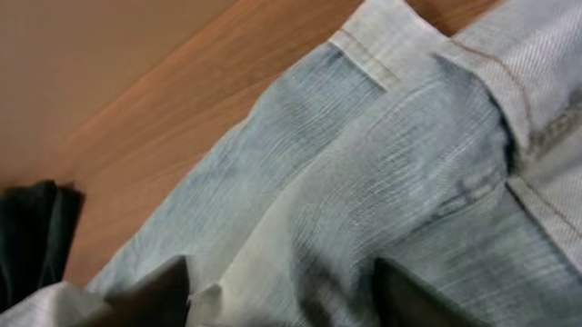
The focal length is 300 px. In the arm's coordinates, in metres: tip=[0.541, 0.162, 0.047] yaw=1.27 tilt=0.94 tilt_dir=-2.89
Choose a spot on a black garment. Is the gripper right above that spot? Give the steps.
Black garment: at (39, 207)
Going straight down, the gripper lands at: (346, 269)
Error right in the image ≈ -0.415 m
Error up in the image ≈ 0.068 m
Image right, in the arm's axes = (cos(yaw), sin(yaw)) = (cos(1.27), sin(1.27)) = (0.296, 0.955)
Image up, in the arm's axes = (-sin(yaw), cos(yaw)) = (-0.955, 0.296)
Move = error right * image right + error up * image up = -0.415 * (0.296, 0.955) + 0.068 * (-0.955, 0.296) = (-0.188, -0.376) m
Target = tip + move = (0.541, 0.162) + (-0.188, -0.376) = (0.353, -0.214) m
Length of the move = sqrt((-0.188)^2 + (-0.376)^2) = 0.420 m
Lined up (within 0.02 m)? 0.420 >= 0.02, so no
